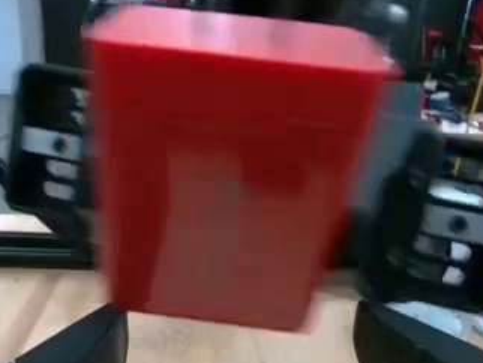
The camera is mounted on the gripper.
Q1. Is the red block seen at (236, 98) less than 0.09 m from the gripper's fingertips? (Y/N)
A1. Y

